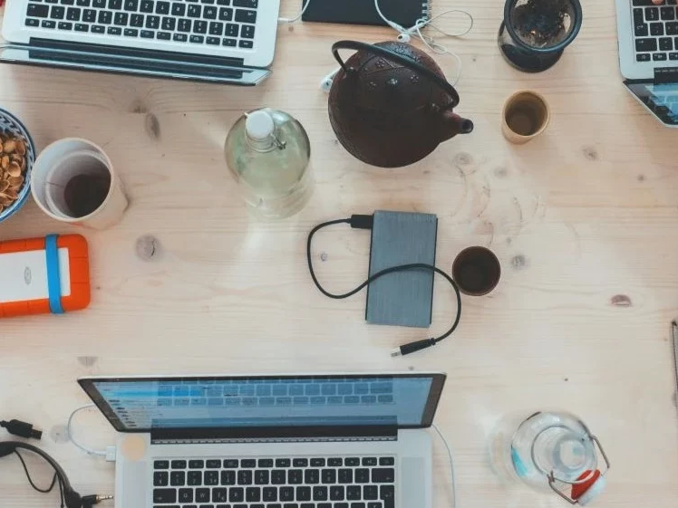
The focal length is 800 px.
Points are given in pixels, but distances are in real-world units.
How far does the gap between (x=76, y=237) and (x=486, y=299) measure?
53 centimetres

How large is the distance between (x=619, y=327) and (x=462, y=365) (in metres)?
0.21

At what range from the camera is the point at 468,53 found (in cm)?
108

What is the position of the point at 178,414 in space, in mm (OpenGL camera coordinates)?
(-184, -184, -936)

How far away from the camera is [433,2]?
3.60 feet

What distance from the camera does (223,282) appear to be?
106 centimetres

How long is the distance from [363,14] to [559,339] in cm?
51

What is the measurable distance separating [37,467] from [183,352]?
23cm

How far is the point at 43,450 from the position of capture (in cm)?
103

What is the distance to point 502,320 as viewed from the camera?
40.7 inches

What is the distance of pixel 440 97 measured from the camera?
85cm

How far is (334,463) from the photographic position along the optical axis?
38.4 inches

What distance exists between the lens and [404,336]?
103 cm

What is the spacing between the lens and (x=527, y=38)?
104 cm

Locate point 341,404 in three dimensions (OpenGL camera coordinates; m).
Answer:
(0.00, -0.17, -0.92)

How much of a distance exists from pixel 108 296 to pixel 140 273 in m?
0.05

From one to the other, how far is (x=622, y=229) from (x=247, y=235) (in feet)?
1.62

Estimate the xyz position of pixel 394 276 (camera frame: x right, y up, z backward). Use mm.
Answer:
(73, -29, -1034)
